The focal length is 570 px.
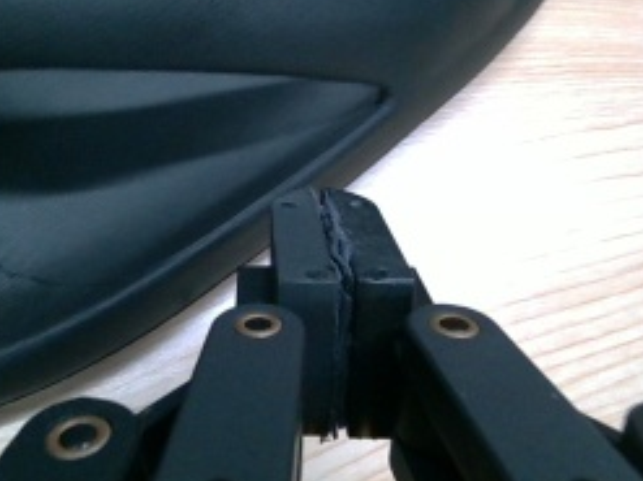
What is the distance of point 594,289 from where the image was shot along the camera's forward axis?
0.182 meters

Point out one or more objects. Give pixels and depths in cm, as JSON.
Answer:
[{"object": "sandal", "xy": [35, 178], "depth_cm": 11.9}]

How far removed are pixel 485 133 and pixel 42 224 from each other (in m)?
0.137

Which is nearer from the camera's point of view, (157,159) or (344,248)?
(344,248)

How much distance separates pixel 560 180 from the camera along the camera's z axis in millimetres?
192

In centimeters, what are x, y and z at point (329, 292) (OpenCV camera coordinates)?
(0.1, 0.7, 8.1)

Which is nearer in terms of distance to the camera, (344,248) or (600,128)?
(344,248)

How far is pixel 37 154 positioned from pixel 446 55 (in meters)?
0.120

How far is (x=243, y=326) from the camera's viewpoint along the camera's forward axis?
0.248ft

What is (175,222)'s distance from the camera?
128mm

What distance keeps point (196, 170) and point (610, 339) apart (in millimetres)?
132

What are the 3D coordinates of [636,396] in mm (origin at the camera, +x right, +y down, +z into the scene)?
(91, 45, 175)

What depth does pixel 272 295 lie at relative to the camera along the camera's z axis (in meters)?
0.088

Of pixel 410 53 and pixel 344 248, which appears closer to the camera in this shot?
pixel 344 248

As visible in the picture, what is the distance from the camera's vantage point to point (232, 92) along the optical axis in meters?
0.140

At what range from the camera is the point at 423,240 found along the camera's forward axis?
0.167 metres

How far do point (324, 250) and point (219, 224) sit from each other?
0.053 metres

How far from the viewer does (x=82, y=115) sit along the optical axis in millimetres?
123
